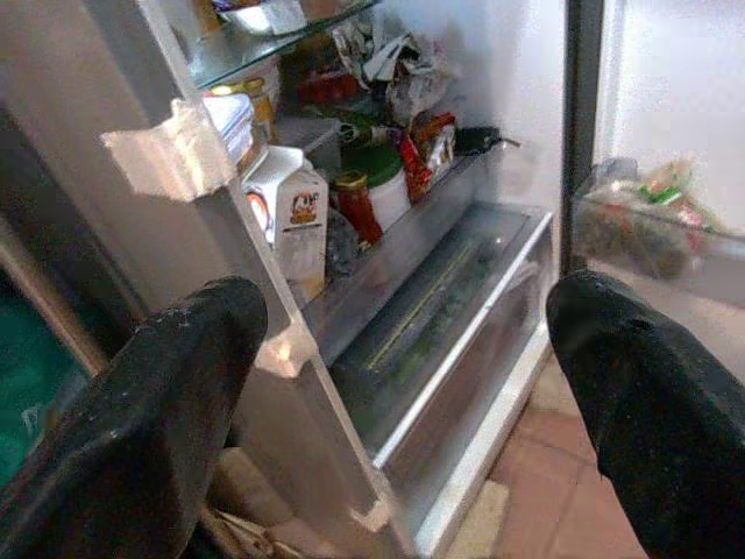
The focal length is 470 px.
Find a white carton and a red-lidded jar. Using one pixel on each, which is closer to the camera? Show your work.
White carton: pixel (292, 214), depth ≈ 49.7 cm
Red-lidded jar: pixel (355, 204), depth ≈ 60.0 cm
Depths: 49.7 < 60.0
Closer: white carton
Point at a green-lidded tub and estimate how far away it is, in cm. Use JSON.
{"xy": [384, 192], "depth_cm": 62.9}
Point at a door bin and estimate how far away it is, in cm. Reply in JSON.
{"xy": [652, 227], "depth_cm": 62.7}
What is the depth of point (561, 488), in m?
0.809
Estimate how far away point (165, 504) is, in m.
0.063
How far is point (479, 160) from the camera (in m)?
0.760
